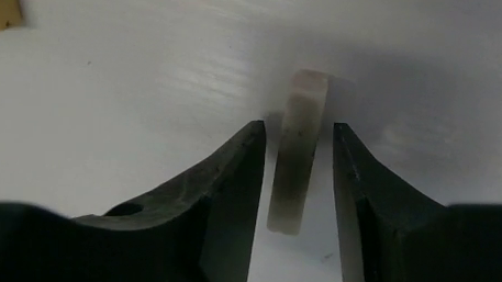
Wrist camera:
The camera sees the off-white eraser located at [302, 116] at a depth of 5.2 inches.
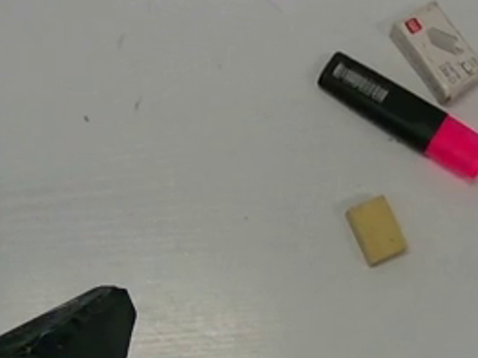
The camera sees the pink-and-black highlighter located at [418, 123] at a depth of 15.6 inches.
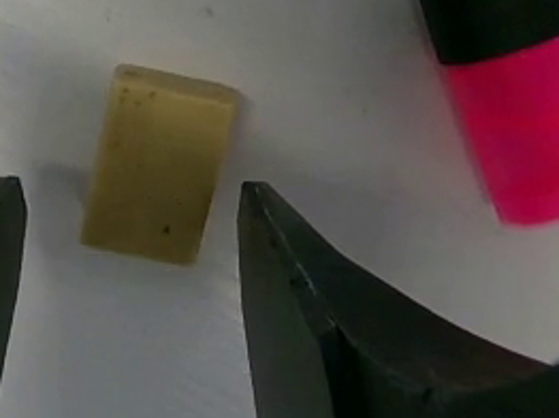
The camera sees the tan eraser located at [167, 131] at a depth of 5.7 inches.
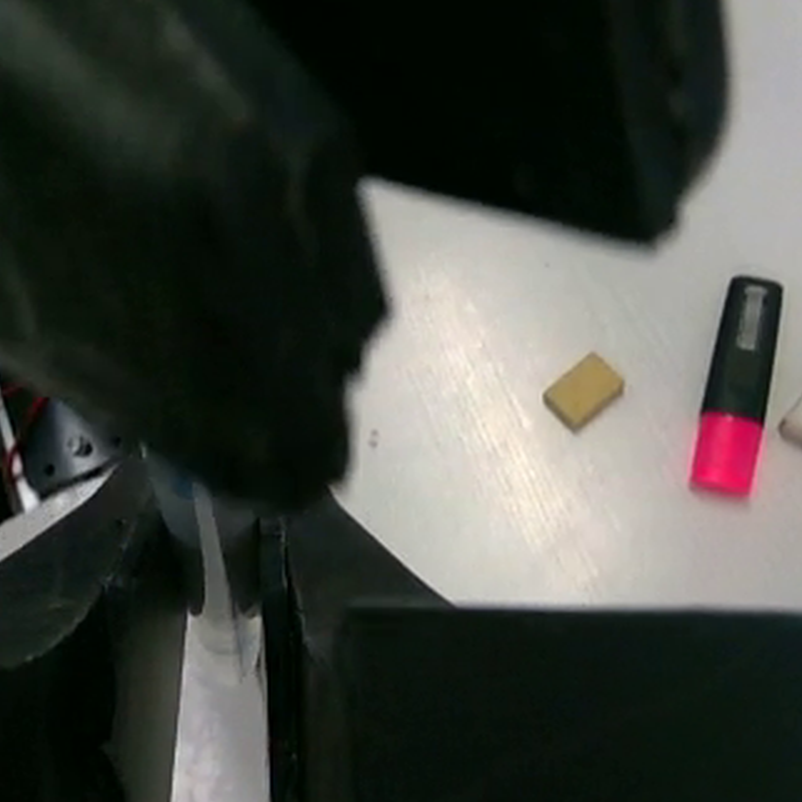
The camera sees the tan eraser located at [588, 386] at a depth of 18.3 inches.
